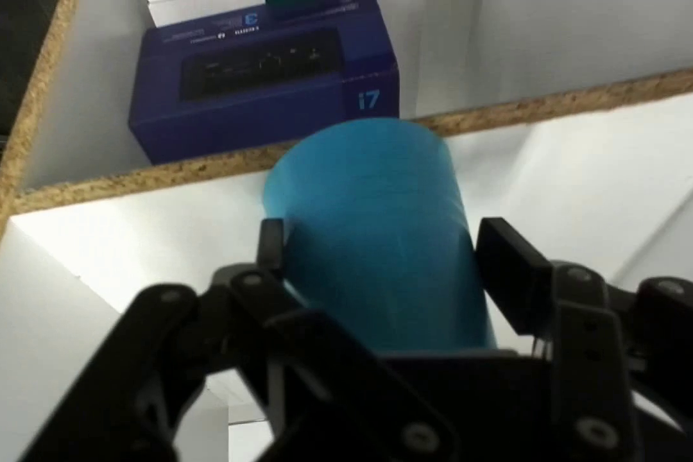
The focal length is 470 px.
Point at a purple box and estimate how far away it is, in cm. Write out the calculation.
Position in the image: (266, 90)
Edge pixels: (131, 96), (392, 50)
Apparent size = sqrt((392 - 131)**2 + (96 - 50)**2) = 265 px
True size ~ 17.9 cm
Distance from the camera = focal length * true size / apparent size = 470 * 17.9 / 265 = 31.7 cm
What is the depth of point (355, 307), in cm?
13.3
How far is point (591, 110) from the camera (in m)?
0.167
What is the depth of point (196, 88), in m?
0.323
